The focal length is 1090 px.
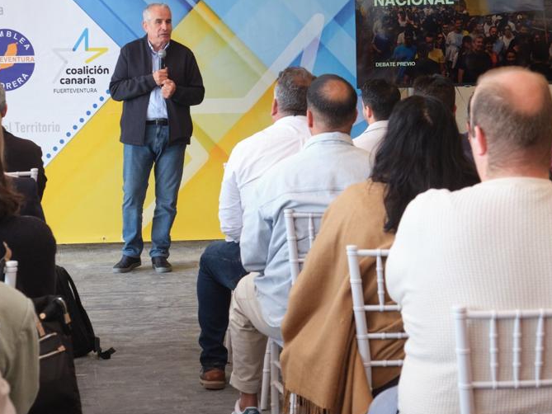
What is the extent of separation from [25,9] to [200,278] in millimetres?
3620

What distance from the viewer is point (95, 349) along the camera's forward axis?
4.86 m

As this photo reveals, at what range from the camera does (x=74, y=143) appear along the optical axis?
24.8 ft

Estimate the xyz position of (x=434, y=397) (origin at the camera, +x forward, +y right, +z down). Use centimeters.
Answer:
(215, 31, 38)

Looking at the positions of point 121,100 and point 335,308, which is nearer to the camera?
point 335,308

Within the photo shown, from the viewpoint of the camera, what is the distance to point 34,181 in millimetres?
4314

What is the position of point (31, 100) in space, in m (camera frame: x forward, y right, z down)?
(7.49, -1.69, -0.74)

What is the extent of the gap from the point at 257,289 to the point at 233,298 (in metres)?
0.50

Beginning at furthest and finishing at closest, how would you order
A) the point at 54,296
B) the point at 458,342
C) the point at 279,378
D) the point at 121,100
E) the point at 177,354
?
1. the point at 121,100
2. the point at 177,354
3. the point at 279,378
4. the point at 54,296
5. the point at 458,342

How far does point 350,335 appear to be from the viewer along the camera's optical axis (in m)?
2.72

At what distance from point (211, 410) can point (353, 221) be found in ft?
5.49

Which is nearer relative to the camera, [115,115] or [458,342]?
[458,342]

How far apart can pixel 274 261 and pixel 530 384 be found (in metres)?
1.50

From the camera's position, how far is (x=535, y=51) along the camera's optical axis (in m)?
7.22

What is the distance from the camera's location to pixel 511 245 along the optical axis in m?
2.12

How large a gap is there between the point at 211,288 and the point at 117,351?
839 mm

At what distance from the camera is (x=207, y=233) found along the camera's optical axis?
309 inches

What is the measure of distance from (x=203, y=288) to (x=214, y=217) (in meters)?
3.32

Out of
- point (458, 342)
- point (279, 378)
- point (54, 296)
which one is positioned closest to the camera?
point (458, 342)

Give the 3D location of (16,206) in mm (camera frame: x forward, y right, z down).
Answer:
(2983, -715, -1)

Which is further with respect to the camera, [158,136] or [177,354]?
[158,136]

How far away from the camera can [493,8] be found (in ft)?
23.7

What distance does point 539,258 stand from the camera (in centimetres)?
212
